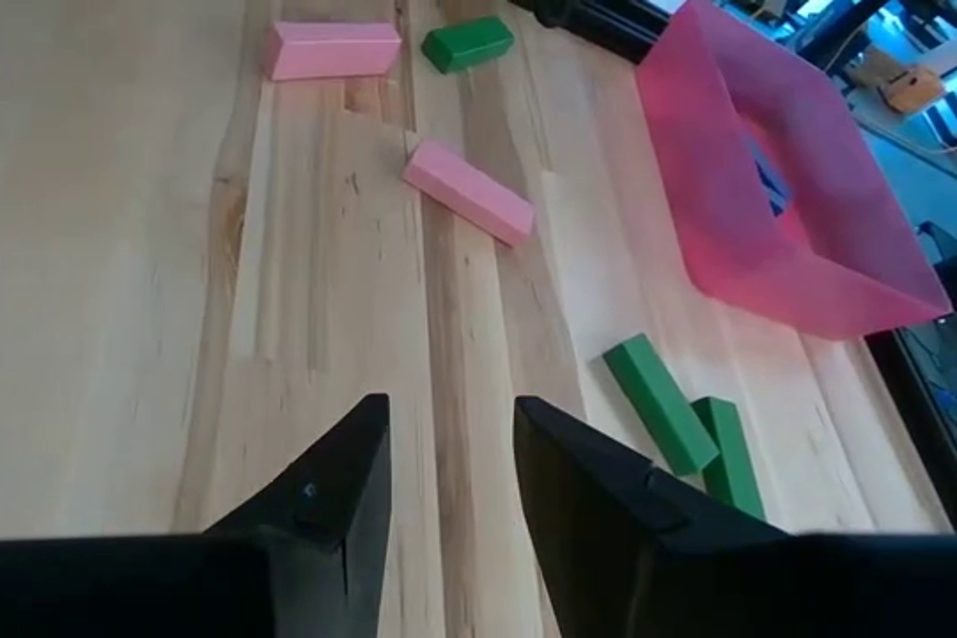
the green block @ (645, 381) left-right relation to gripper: right
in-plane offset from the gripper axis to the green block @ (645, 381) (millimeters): right 110 / down 80
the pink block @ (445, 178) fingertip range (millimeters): 213
